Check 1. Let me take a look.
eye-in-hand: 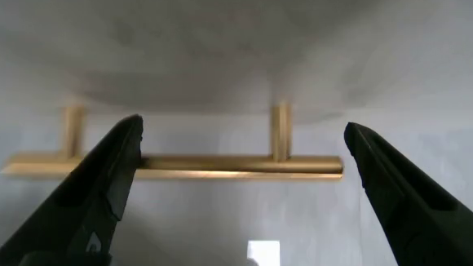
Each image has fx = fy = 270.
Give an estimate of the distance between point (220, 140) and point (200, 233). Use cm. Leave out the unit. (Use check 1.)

19.9

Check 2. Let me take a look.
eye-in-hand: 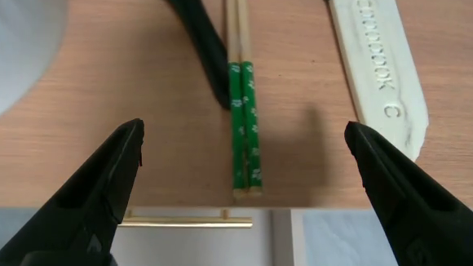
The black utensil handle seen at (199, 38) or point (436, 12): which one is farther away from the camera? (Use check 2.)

point (436, 12)

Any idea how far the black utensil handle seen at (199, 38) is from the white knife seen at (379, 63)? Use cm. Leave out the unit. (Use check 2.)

12.8

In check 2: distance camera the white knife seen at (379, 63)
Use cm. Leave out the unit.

19.3

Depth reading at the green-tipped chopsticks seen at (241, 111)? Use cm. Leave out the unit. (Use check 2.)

16.7

